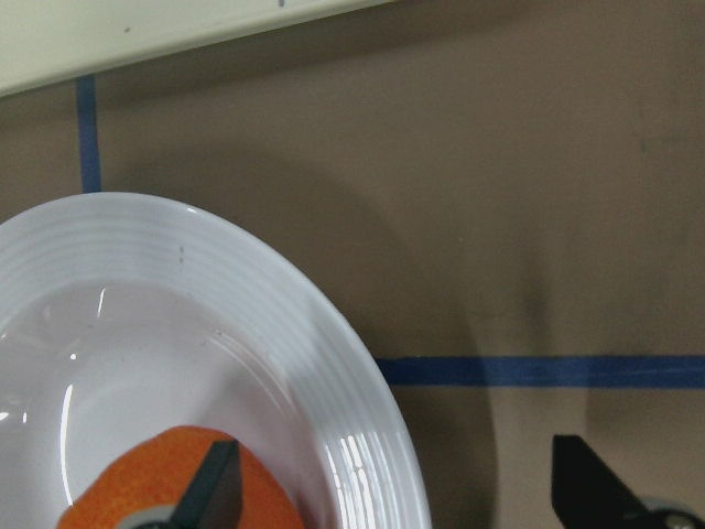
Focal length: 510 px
With 12 o'clock as straight ahead, which is closer to the direction of the plate at <152, 319> for a viewer at the camera looking where it looks: 3 o'clock or 9 o'clock?
Answer:
9 o'clock
Shifting the gripper to the camera's right: is that moving closer to the orange at <152, 474>?
Answer:
no
Which direction, left or right, would you tug the orange at <152, 474> to get it nearer the middle of the image?
Answer:
right
